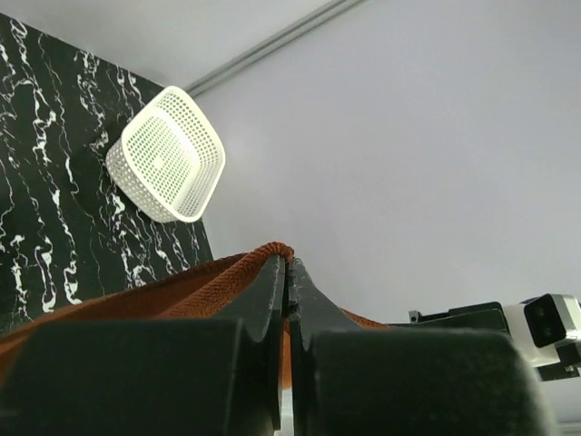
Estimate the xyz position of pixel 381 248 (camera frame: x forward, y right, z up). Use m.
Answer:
(0.860, 0.218, -0.066)

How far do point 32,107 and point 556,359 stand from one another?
824 mm

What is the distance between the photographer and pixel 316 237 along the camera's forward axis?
91.4cm

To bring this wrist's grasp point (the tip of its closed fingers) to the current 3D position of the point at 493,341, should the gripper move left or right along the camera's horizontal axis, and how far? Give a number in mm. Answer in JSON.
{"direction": "right", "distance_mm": 21}

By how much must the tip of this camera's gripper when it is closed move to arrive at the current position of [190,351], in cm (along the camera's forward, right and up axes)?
(-11.6, -0.8, 0.7)

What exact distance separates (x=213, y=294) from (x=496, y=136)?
2.665 feet

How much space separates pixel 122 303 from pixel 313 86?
0.839 meters

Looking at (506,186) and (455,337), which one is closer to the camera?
(455,337)

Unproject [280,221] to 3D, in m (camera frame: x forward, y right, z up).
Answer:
(0.950, -0.029, 0.001)

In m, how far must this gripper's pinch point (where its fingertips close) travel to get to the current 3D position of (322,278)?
0.776

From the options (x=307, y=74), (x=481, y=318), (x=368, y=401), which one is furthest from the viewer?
(x=307, y=74)

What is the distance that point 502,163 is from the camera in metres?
0.763

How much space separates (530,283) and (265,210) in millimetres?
644

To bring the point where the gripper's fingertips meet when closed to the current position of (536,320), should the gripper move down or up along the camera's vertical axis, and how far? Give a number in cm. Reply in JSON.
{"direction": "down", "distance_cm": 7.3}

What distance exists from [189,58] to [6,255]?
24.85 inches

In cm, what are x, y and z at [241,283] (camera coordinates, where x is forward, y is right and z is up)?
(14.7, -2.1, -2.6)

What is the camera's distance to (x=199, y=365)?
1.27 inches

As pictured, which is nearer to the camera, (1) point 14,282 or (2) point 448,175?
(1) point 14,282

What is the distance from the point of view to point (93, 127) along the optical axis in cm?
72.0

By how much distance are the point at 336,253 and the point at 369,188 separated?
7.21 inches

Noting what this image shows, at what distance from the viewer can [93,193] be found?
0.670m

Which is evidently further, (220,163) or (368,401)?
(220,163)

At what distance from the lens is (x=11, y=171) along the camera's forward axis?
0.547 metres

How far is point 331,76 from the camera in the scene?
2.903 ft

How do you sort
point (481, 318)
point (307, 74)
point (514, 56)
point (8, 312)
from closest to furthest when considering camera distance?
1. point (481, 318)
2. point (8, 312)
3. point (514, 56)
4. point (307, 74)

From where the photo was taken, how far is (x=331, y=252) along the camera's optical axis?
35.50 inches

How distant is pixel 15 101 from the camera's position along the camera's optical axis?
589 mm
